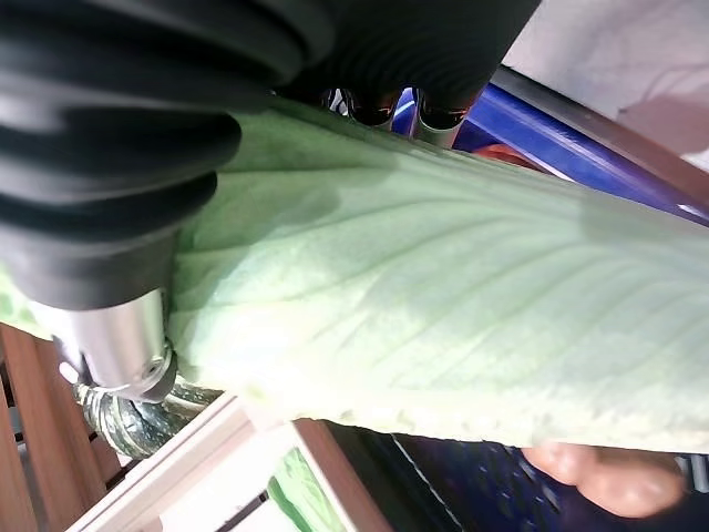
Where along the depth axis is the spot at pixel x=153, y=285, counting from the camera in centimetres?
around 6.7 centimetres

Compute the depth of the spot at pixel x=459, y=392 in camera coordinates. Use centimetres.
around 8.5 centimetres

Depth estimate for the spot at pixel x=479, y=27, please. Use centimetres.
around 6.1 centimetres

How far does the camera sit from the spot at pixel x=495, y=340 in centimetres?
around 8.2 centimetres

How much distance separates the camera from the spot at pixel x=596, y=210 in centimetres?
around 9.0 centimetres

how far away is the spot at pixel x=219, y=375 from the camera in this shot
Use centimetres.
around 8.7 centimetres

